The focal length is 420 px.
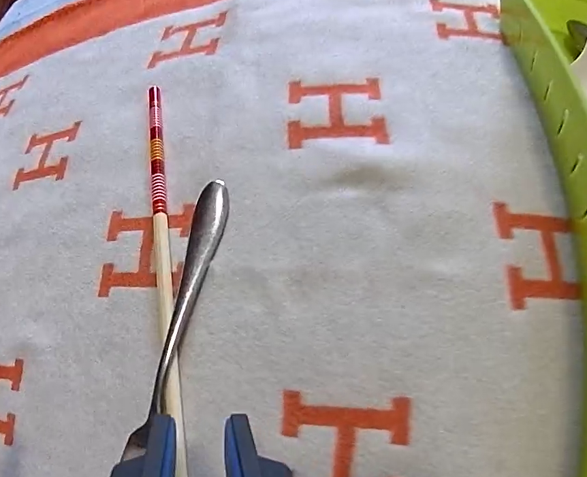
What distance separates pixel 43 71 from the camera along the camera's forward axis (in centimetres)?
27.2

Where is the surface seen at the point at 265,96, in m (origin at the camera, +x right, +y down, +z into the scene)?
(-0.011, -0.073, 0.204)

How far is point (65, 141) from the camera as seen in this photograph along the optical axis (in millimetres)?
223

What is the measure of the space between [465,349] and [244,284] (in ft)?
0.288

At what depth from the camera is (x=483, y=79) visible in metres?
0.189

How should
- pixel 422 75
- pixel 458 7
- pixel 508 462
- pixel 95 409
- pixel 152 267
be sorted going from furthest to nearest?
pixel 458 7
pixel 422 75
pixel 152 267
pixel 95 409
pixel 508 462

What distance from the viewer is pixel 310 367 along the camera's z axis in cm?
14.3

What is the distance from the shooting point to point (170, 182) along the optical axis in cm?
19.1

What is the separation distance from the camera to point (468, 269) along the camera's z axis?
0.149 m

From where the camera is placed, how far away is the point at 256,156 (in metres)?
0.188

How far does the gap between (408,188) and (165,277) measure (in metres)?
0.107

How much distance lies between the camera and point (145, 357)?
0.154 metres

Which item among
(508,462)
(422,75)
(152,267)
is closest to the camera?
(508,462)

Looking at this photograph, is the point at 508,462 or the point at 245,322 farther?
the point at 245,322

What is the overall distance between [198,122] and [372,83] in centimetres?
9.0

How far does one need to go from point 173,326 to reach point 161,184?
0.071 metres

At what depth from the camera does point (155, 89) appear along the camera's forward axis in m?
0.221

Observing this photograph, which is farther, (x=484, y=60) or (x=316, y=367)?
(x=484, y=60)

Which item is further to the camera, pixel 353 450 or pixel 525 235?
pixel 525 235

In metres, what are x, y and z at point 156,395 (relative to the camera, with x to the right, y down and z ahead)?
(-0.051, 0.059, 0.143)

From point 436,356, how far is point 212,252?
0.318ft

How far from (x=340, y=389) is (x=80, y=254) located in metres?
0.136

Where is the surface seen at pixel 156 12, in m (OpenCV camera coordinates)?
(-0.089, -0.174, 0.267)
